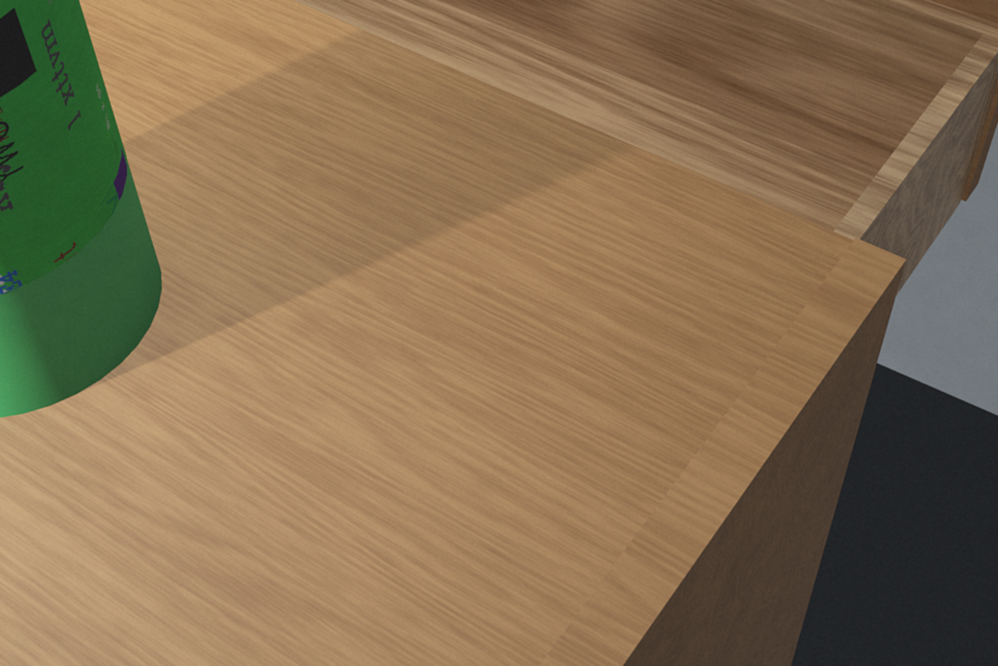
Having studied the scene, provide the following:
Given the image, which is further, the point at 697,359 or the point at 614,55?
the point at 614,55

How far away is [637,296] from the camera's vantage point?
352mm

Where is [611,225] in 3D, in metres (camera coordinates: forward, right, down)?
(0.370, 0.030, -0.029)

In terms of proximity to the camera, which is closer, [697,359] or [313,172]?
[697,359]

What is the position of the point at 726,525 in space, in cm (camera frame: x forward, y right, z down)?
(31.1, 5.1, 4.3)

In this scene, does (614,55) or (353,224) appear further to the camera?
(614,55)

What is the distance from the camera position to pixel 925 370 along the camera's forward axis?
203.0 cm

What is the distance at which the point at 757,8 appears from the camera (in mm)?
527

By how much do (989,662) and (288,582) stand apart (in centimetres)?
62.7

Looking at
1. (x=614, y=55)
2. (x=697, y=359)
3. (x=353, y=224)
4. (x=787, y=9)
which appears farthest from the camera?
(x=614, y=55)

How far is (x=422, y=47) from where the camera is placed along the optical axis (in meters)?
0.609

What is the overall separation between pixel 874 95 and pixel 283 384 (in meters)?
0.287

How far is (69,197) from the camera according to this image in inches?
11.88

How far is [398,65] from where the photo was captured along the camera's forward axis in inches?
16.41

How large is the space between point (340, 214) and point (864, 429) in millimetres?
628

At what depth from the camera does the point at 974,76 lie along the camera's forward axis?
461 millimetres

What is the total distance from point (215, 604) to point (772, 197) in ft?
1.038

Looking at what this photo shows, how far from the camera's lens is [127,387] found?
1.106 feet

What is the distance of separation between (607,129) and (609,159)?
0.186 metres

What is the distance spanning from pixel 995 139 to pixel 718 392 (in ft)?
7.232

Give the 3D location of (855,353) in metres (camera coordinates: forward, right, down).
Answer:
(0.355, 0.092, 0.005)

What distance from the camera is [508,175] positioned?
0.384m

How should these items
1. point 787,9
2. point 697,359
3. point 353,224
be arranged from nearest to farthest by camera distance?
point 697,359 < point 353,224 < point 787,9
